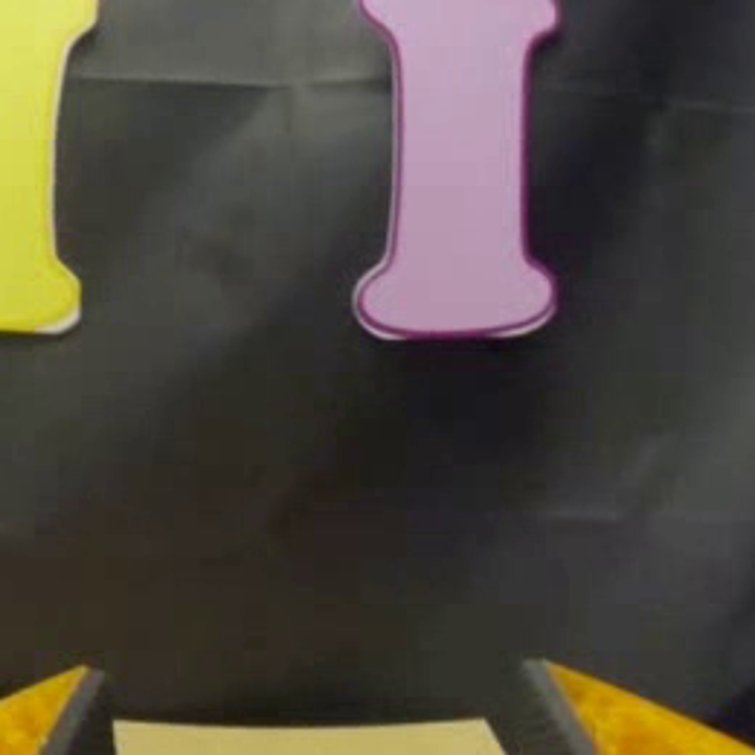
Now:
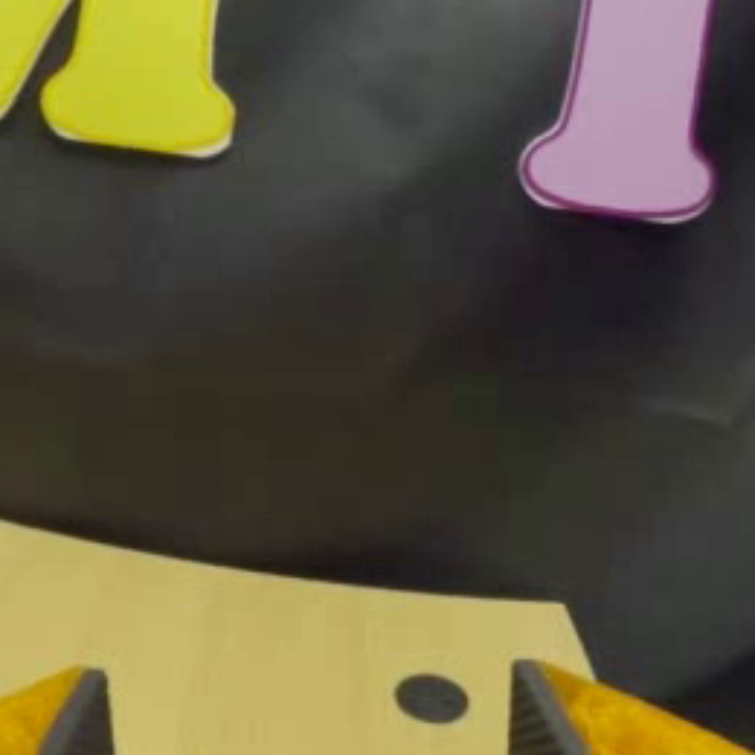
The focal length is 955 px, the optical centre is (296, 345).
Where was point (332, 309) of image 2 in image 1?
[206, 460]
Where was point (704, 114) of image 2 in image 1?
[535, 223]
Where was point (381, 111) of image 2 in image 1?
[216, 270]
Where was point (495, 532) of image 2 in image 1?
[396, 663]
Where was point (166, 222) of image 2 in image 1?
[34, 396]
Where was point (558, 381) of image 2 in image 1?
[439, 505]
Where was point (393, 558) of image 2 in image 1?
[309, 694]
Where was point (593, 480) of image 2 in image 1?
[493, 596]
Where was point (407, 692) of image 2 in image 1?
out of view
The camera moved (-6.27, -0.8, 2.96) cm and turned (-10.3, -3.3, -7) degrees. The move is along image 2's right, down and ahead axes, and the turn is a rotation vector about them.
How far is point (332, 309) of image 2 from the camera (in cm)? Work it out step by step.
Same point in image 1: (206, 460)
Lens distortion: too large to triangulate
Depth by eye ≈ 76.6 cm
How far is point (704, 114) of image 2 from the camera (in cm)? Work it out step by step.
Same point in image 1: (535, 223)
Lens distortion: too large to triangulate
Depth by eye ≈ 69.8 cm
